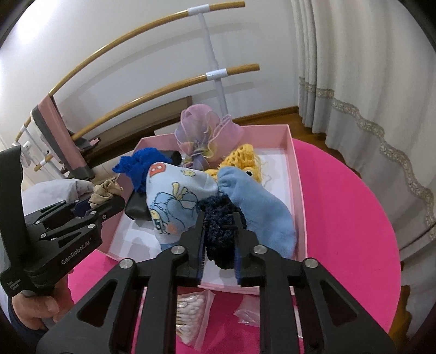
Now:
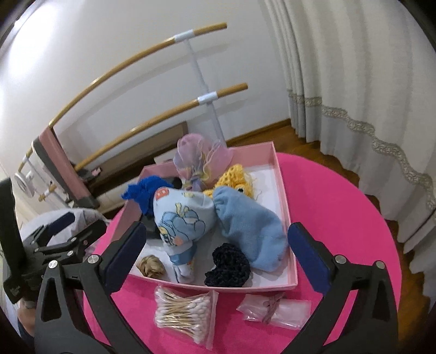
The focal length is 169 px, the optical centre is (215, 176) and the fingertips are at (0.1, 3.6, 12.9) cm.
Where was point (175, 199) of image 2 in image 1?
[172, 177]
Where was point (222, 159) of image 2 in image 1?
[230, 136]
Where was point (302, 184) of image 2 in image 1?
[314, 176]
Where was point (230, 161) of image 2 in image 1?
[240, 139]
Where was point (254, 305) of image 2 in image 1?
[252, 310]
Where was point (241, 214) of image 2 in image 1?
[250, 201]
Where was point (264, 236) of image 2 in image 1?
[272, 230]
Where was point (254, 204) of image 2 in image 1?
[264, 191]
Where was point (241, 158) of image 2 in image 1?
[251, 138]
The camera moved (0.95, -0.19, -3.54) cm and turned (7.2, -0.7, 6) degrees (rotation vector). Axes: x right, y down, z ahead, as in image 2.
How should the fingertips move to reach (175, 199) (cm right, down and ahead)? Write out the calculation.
Same point in image 1: (172, 177)
Lens distortion: small
Without the rotation = (172, 177) rotated by (-7.2, 0.7, -6) degrees = (175, 203)
Shift in y = 203 - 199 = 4 px, too small to triangulate
Depth by eye ~ 20.5 cm
Right of the camera ~ -5.0 cm
Down from the camera ~ 2.9 cm
From the fingertips = (right, down, depth) - fingertips = (-5.0, 2.9, 20.5) - (0.1, 3.6, 12.9) = (-5.1, -0.7, 7.6) cm
Would the fingertips close on that exact spot? no
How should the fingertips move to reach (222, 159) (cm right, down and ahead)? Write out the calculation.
Same point in image 1: (230, 136)
Lens distortion: small
Without the rotation = (230, 136) rotated by (-7.2, 0.7, -6) degrees = (229, 156)
Shift in x = 229 - 222 = 7 px, too small to triangulate
Depth by eye ~ 29.5 cm
Right of the camera = (x - centre x) * depth / focal length = (222 - 215) * 29.5 / 169 = 1.2 cm
Down from the camera = (y - centre y) * depth / focal length = (159 - 176) * 29.5 / 169 = -3.0 cm
From the fingertips = (right, down, depth) - fingertips = (1.2, -3.0, 29.5) - (0.1, 3.6, 12.9) = (1.1, -6.6, 16.6) cm
Would the fingertips close on that exact spot? no
